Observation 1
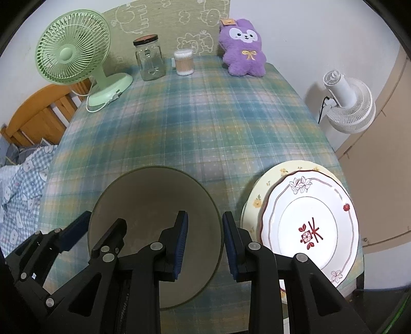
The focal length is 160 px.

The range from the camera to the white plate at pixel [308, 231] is 18 centimetres.
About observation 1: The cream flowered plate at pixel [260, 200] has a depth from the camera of 19 centimetres.
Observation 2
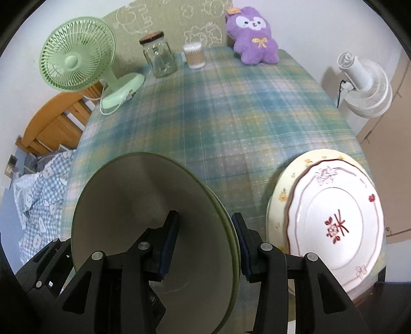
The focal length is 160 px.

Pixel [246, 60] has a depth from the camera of 35 centimetres.
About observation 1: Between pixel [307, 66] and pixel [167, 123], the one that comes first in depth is pixel [167, 123].
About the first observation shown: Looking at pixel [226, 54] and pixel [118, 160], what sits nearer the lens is pixel [118, 160].
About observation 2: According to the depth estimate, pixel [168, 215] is 11 centimetres from the camera.
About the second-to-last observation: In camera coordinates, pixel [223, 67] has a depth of 43 centimetres.
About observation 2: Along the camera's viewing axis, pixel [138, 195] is 12 centimetres out.
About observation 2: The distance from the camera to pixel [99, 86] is 47 centimetres.
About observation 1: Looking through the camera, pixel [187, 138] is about 29 centimetres away.
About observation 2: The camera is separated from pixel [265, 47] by 31 centimetres.
